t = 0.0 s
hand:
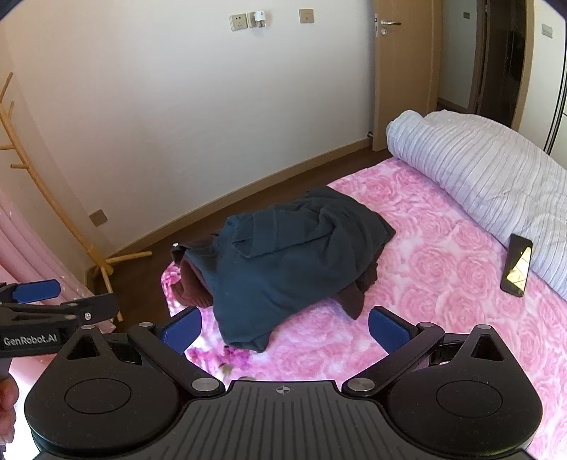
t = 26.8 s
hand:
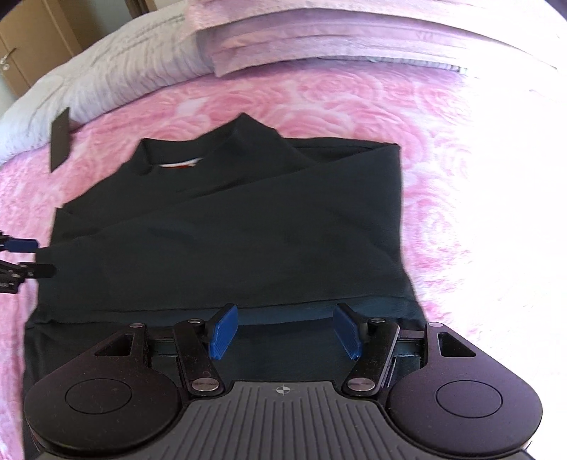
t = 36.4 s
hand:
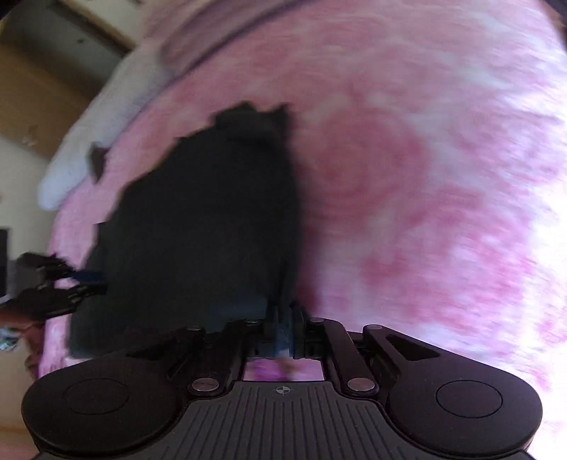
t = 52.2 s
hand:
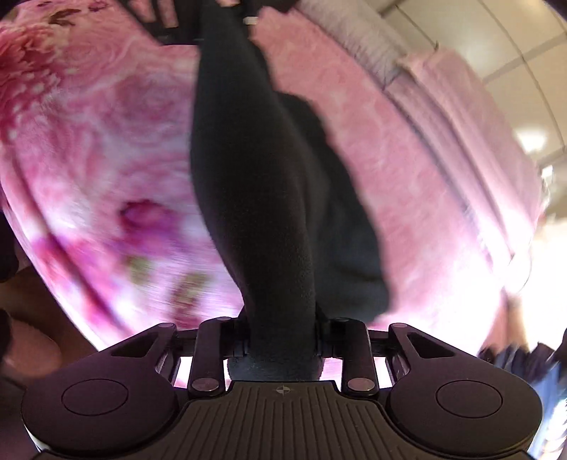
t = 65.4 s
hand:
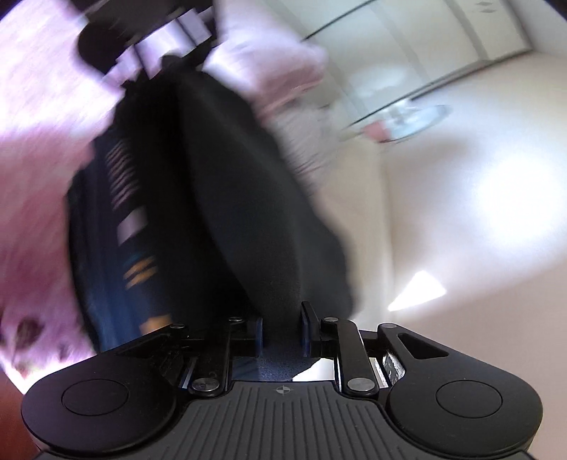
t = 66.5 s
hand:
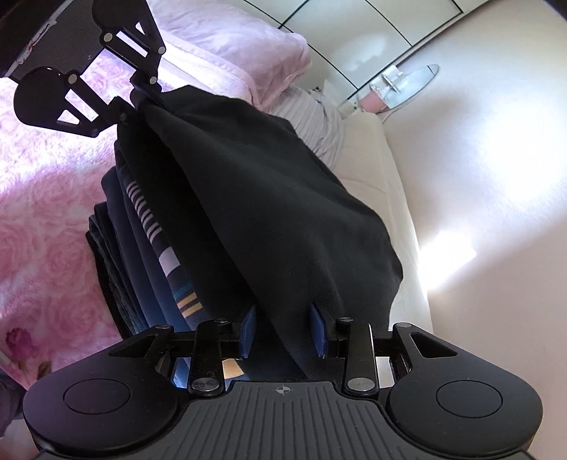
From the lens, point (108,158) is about forty-nine centimetres away.
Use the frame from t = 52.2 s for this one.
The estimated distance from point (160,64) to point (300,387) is thirty-five centimetres.
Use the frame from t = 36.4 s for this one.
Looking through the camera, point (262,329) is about ten centimetres away.
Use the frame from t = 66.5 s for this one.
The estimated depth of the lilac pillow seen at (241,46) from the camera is sixty-six centimetres.
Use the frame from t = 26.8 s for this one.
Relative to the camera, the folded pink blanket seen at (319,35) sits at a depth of thirty-one centimetres.
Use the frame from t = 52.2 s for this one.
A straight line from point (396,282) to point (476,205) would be fifty-five centimetres long.
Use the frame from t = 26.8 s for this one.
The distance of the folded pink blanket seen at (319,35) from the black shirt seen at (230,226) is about thirty-three centimetres.
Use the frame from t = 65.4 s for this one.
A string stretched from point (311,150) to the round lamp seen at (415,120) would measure ninety-seven centimetres.
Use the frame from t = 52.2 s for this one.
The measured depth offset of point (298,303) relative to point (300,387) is four centimetres.
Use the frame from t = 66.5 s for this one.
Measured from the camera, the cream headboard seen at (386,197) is eighty-two centimetres away.
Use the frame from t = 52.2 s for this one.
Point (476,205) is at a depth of sixty-five centimetres.
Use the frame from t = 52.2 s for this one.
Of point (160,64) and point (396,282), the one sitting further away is point (396,282).
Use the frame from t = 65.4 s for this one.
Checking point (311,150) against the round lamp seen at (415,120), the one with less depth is point (311,150).
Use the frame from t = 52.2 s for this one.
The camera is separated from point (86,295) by fifteen centimetres.
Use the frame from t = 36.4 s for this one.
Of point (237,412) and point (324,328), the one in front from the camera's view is point (237,412).
